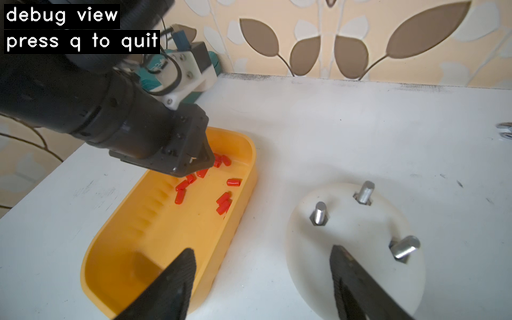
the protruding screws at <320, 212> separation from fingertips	2.4 inches
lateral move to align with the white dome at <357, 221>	right: 2.9 inches
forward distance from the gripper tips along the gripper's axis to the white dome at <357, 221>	1.5 inches
